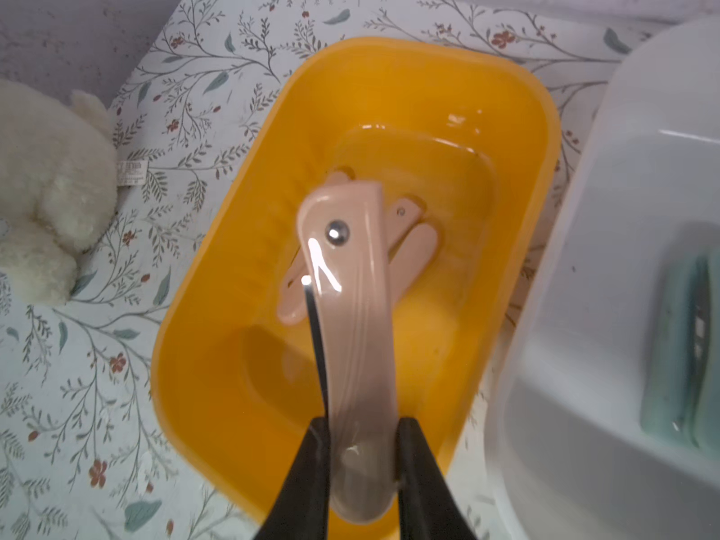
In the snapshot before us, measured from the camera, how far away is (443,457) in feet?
0.43

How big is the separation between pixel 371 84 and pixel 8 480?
1.378 feet

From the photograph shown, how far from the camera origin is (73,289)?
0.960ft

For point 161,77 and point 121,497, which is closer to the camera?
point 121,497

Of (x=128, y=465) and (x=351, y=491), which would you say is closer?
(x=351, y=491)

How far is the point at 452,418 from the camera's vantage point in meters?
0.14

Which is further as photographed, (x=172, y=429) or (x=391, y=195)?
(x=391, y=195)

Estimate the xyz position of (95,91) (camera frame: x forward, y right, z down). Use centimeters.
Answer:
(37.5, -33.0, -20.7)

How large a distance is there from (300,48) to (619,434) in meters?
0.37

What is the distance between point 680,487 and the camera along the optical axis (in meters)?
0.15

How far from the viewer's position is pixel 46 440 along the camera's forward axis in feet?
0.85

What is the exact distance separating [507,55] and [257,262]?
24.6 centimetres

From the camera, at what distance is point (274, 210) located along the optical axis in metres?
0.21

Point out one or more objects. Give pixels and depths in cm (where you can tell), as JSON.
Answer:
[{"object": "pink knife", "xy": [346, 299]}, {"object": "yellow box", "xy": [215, 261], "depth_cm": 18.7}]

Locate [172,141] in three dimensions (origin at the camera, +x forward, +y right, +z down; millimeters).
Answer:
(306, -190, -122)

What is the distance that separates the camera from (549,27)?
232 millimetres

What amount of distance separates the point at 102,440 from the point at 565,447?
332 millimetres

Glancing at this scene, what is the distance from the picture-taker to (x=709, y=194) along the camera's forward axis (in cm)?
17.5
